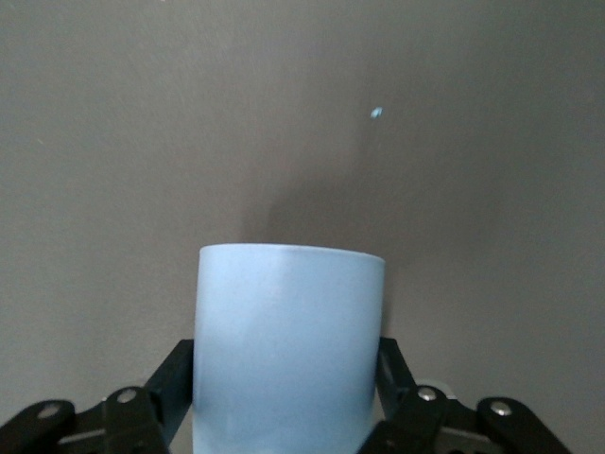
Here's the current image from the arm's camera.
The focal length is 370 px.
(1) Is the cup near (288,337) nearer the camera than point (562,61) is? (yes/no)
Solution: Yes
(2) Estimate depth: point (574,87).
Solution: 24.4 cm, roughly.
(3) So how far away from us is point (299,335) in this picture?
Solution: 11.9 cm from the camera.
(4) For this image, determine the depth of point (21,370).
Solution: Estimated at 22.0 cm.
(5) I want to know how far point (105,158) is from the camera.
Solution: Its depth is about 22.4 cm.
